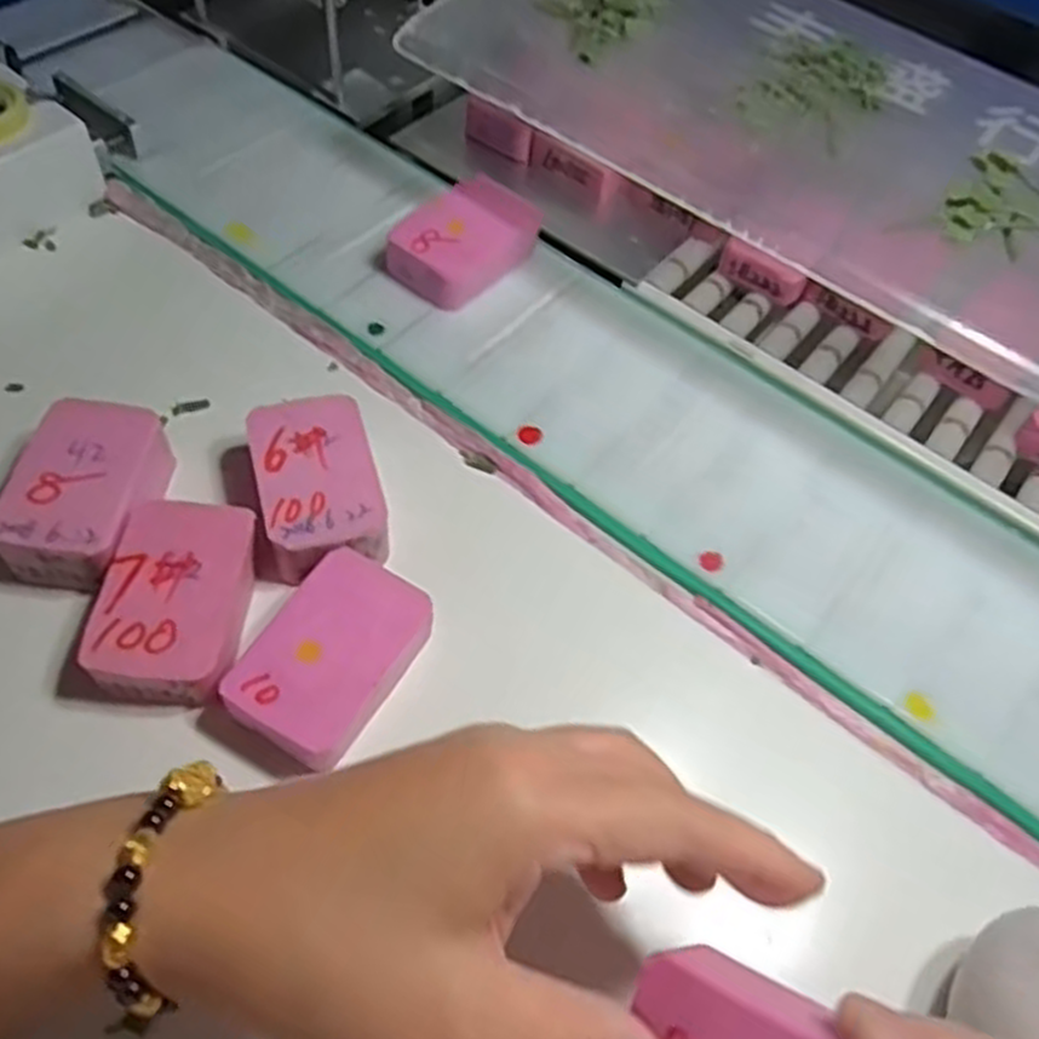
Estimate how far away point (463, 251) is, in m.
0.416
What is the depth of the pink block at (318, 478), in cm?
35.1
